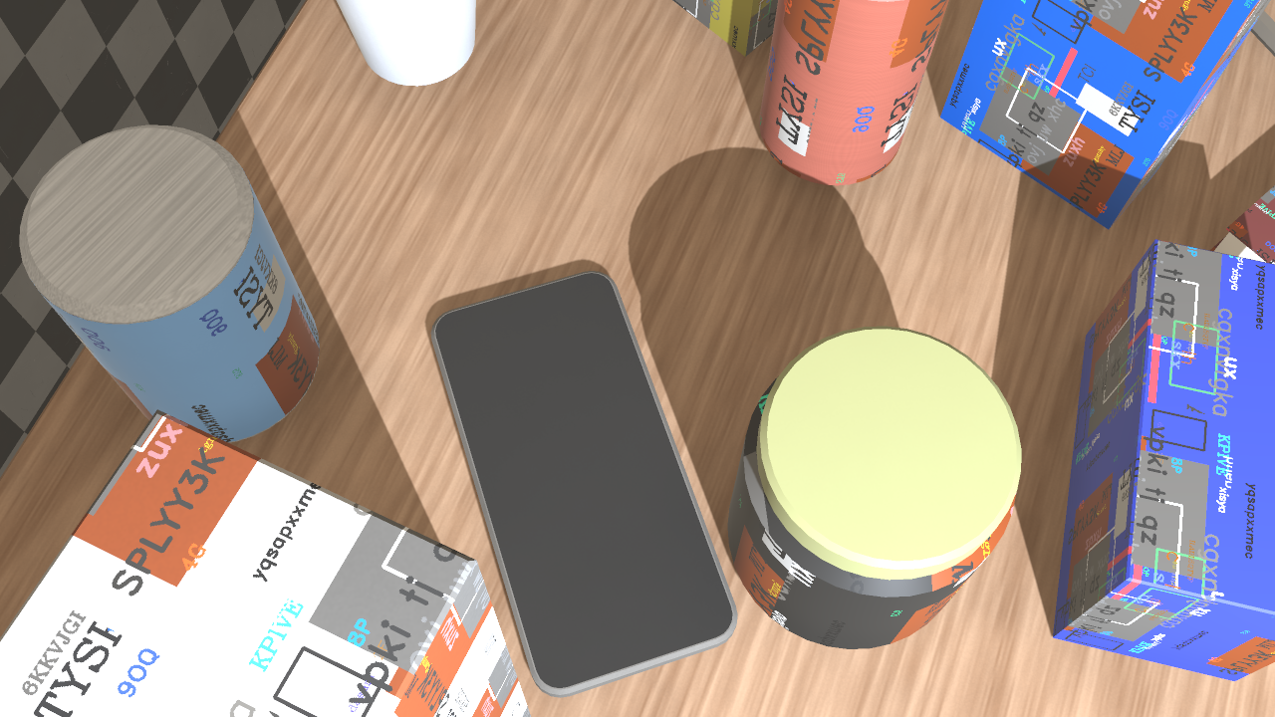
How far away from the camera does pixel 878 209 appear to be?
0.55 m

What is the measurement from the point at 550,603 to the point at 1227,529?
226 mm

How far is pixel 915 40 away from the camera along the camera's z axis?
0.47 m

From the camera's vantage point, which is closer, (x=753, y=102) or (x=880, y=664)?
(x=880, y=664)

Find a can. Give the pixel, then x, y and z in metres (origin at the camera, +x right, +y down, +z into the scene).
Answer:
[172, 279], at (-0.144, -0.025, 0.406)

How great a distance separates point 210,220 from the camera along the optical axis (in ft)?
1.36

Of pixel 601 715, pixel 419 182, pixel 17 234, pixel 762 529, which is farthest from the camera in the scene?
pixel 17 234

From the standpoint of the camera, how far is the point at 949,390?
16.05 inches

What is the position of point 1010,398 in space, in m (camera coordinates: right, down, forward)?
(0.146, 0.016, 0.512)

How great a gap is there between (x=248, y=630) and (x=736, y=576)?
0.31 metres

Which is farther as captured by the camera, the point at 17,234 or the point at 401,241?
the point at 17,234

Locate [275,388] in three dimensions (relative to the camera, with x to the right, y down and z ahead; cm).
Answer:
(-13.3, 1.1, 48.1)

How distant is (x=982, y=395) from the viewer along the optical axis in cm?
40.7

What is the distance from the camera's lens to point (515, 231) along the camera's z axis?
542 millimetres

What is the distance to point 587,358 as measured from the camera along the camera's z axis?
0.51 meters

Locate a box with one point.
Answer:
(1176, 469)

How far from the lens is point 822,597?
416 mm

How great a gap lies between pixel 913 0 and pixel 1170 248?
124mm

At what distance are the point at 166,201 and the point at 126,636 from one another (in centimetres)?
26.0
